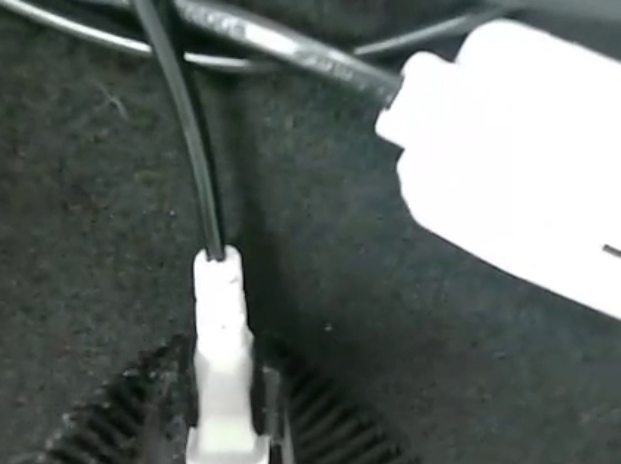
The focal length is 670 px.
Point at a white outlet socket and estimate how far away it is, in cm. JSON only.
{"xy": [577, 206], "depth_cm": 9.3}
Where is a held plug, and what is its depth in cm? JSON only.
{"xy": [224, 382], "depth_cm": 11.9}
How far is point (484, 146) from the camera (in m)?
0.091
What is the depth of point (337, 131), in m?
0.108
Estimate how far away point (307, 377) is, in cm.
11.5
